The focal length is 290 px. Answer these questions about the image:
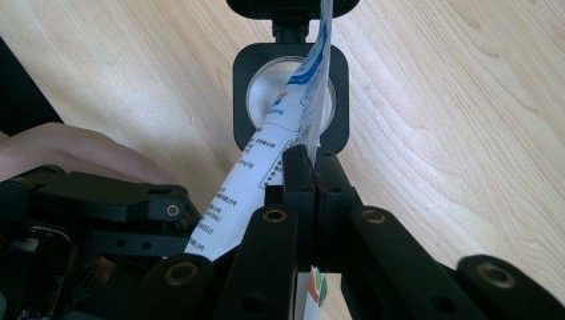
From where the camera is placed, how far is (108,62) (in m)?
0.258

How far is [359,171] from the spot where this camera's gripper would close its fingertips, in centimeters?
16.7

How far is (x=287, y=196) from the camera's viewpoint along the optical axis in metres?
0.081

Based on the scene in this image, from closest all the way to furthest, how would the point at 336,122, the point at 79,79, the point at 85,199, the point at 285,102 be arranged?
1. the point at 85,199
2. the point at 285,102
3. the point at 336,122
4. the point at 79,79

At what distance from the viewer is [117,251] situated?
0.118 m

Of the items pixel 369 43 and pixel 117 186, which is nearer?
pixel 117 186

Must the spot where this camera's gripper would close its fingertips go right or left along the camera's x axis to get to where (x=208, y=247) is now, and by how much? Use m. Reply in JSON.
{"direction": "left", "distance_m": 0.038}

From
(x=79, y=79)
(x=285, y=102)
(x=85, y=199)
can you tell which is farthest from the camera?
(x=79, y=79)

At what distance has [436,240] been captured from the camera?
0.888 ft

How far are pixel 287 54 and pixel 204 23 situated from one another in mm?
122

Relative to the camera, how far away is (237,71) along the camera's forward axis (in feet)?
0.593

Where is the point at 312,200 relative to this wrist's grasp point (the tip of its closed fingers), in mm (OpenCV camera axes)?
(0, 5, -32)

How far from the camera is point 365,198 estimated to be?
10.54 inches

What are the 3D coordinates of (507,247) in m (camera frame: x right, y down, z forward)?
(0.214, 0.083, 0.273)

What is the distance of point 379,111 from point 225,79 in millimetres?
143

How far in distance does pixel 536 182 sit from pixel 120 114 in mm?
392

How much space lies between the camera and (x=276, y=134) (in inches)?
5.42

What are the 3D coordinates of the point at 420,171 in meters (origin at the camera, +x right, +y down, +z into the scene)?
(0.129, 0.011, 0.269)

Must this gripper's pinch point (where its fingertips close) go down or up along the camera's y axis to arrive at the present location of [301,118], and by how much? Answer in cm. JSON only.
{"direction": "up", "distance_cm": 2.7}

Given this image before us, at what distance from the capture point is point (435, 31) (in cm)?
26.8

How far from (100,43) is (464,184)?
0.358 meters

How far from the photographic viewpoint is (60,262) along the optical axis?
11.0 cm

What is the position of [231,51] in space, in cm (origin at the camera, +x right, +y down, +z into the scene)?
(-4.6, -9.8, 26.2)

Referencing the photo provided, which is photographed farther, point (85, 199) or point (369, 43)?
point (369, 43)

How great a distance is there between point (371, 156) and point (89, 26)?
28.0 centimetres

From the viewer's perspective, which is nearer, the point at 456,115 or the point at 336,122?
the point at 336,122

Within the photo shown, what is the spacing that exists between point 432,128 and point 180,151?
0.764 ft
